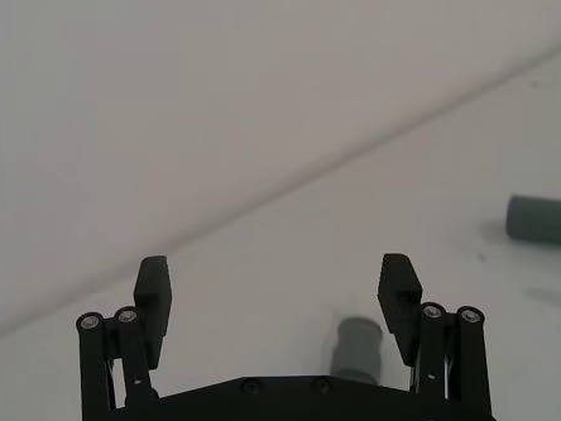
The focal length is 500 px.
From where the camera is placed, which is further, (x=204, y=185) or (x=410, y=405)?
(x=204, y=185)

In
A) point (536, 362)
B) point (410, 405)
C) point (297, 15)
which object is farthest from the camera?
point (297, 15)

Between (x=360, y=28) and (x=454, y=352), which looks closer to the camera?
(x=454, y=352)

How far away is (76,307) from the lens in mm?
318

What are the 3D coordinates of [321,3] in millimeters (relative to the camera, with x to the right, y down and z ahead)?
(31, -160, 386)

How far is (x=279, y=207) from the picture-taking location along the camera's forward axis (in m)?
0.391

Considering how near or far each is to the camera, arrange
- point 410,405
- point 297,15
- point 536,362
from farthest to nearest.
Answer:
point 297,15 → point 536,362 → point 410,405

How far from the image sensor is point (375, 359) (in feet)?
0.868

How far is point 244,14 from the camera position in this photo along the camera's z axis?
34.6 centimetres

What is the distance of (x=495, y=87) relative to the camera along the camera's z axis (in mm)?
553

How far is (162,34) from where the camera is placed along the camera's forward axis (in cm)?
31.4

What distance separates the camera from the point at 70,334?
0.298 meters

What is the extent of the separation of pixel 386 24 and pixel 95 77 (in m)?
0.262

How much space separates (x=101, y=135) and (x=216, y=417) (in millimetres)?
257

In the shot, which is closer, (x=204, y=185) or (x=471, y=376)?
(x=471, y=376)

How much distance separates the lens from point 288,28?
1.234 feet

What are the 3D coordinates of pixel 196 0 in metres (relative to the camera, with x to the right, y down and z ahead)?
(-0.054, -0.136, 0.319)

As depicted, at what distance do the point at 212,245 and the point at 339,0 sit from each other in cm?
21.7

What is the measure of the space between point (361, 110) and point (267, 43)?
132mm

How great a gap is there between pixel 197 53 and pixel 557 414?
29.3cm

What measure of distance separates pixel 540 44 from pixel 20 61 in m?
0.551

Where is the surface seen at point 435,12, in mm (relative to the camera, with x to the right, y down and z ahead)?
(144, -185, 468)

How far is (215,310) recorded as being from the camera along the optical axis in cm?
30.6
